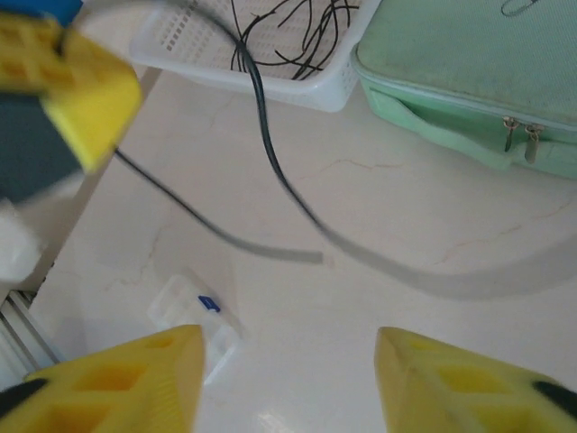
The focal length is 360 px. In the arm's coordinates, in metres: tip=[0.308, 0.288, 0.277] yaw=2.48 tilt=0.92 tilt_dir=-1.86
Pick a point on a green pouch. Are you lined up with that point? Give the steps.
Green pouch: pixel (475, 76)
Going straight down, the gripper lands at: (415, 351)
Offset right in the picture ≈ 0.080 m
Offset up in the picture ≈ 0.203 m
Picture right, in the arm's axes = (cos(yaw), sin(yaw)) = (cos(2.48), sin(2.48)) = (-0.789, 0.614)
Picture up, in the arm's axes = (-sin(yaw), cos(yaw)) = (-0.614, -0.789)
Move = offset right * picture right + offset up * picture up = 0.080 * (-0.789, 0.614) + 0.203 * (-0.614, -0.789) = (-0.188, -0.111) m
Target = tip + move = (0.308, 0.288) + (-0.188, -0.111) = (0.120, 0.177) m
Length of the move = sqrt((-0.188)^2 + (-0.111)^2) = 0.218 m
Lined up (within 0.02 m)? 0.218 >= 0.02, so no
